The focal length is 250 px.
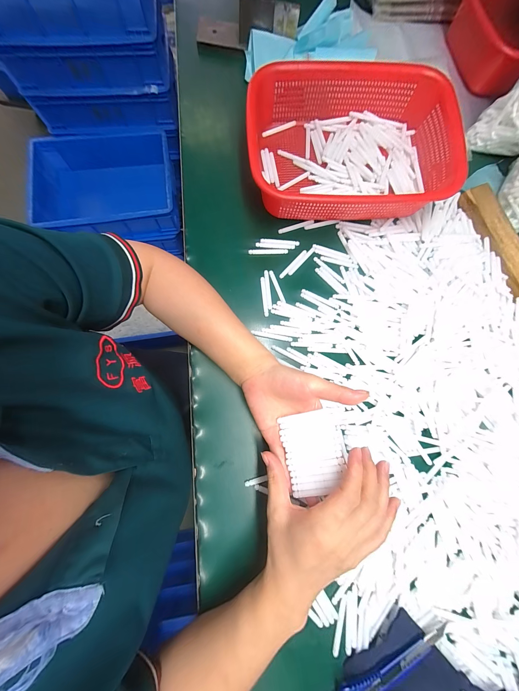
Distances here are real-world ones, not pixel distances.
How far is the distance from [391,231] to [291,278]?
0.18 m

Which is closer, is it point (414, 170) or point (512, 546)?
point (512, 546)

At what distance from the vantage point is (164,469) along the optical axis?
0.26 meters

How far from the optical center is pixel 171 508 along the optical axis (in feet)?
0.84

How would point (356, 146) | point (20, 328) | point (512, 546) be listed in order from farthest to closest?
point (356, 146)
point (512, 546)
point (20, 328)

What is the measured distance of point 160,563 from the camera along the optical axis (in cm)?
23.7

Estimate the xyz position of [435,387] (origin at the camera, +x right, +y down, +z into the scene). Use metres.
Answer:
(0.243, 0.057, 0.347)

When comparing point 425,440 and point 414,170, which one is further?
point 414,170

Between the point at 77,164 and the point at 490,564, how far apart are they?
1.36 metres

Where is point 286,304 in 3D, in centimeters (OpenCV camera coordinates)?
(3.9, -5.9, 35.8)

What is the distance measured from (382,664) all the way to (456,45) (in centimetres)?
96.7

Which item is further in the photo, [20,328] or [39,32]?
[39,32]

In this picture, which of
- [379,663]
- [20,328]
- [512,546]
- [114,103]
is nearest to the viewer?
[20,328]

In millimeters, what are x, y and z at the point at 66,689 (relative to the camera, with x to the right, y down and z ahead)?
(-115, 206, 150)

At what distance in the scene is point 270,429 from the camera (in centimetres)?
28.0

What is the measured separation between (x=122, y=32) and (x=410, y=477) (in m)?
1.09

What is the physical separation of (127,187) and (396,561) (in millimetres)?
1223

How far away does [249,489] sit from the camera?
31.1cm

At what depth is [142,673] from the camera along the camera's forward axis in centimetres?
23.7

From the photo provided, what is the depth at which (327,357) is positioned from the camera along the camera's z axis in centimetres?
35.2

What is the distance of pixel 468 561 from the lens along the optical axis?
0.30m

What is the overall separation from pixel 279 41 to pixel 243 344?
1.710 ft

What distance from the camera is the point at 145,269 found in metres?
0.30
